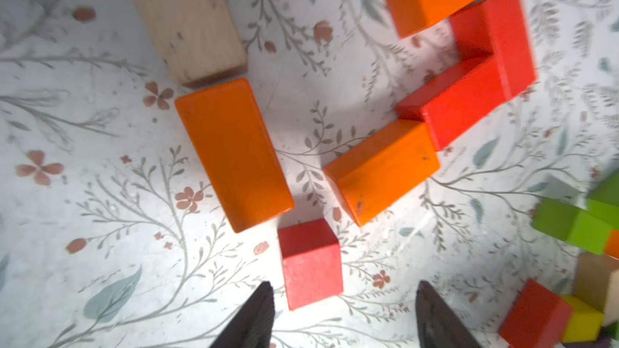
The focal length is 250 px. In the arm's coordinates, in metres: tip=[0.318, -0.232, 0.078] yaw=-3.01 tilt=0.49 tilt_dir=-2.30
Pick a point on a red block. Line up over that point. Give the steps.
Red block: at (310, 246)
Going straight down, the gripper lands at: (318, 249)
Offset right in the image ≈ -0.003 m
Offset up in the image ≈ 0.000 m
Image right, in the arm's axes = (cos(yaw), sin(yaw)) = (cos(-3.01), sin(-3.01)) = (-0.991, -0.131)
Image up, in the arm's axes = (-sin(yaw), cos(yaw)) = (0.131, -0.991)
Move = offset right × image right + offset up × image up = -0.003 × (-0.991, -0.131) + 0.000 × (0.131, -0.991) = (0.003, 0.000) m
Target = tip + move = (0.318, -0.232) + (0.003, 0.000) = (0.321, -0.232) m
Distance to move = √(0.003² + 0.000²) = 0.003 m
Lined up before the move (within 0.02 m)? 0.003 < 0.02, so yes
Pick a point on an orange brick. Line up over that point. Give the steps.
Orange brick: at (220, 113)
Going straight down, the gripper lands at: (318, 249)
Offset right in the image ≈ -0.040 m
Offset up in the image ≈ 0.064 m
Image right, in the arm's axes = (cos(yaw), sin(yaw)) = (cos(-3.01), sin(-3.01)) = (-0.991, -0.131)
Image up, in the arm's axes = (-sin(yaw), cos(yaw)) = (0.131, -0.991)
Move = offset right × image right + offset up × image up = -0.040 × (-0.991, -0.131) + 0.064 × (0.131, -0.991) = (0.048, -0.058) m
Target = tip + move = (0.318, -0.232) + (0.048, -0.058) = (0.366, -0.290) m
Distance to move = √(0.048² + (-0.058)²) = 0.075 m
Lined up before the move (within 0.02 m)? 0.075 ≥ 0.02, so no
